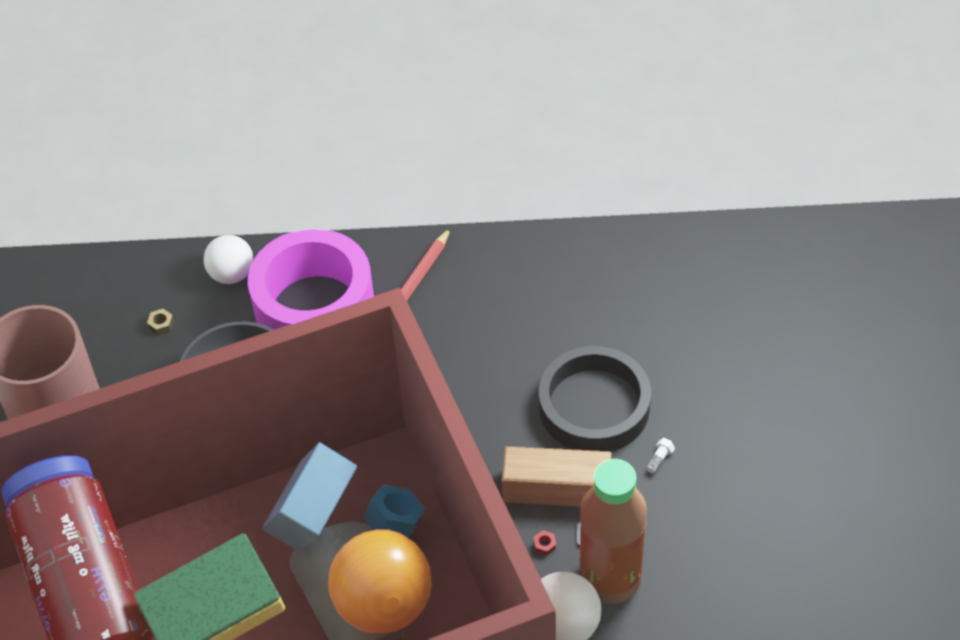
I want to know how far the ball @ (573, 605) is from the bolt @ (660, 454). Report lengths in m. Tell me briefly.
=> Estimated: 0.18 metres.
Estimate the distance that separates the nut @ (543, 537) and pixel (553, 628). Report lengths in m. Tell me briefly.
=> About 0.21 metres, straight-line.
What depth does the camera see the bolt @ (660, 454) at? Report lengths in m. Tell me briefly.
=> Depth: 1.48 metres.
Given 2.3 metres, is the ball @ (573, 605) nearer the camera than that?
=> Yes.
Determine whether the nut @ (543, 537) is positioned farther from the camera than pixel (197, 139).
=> No.
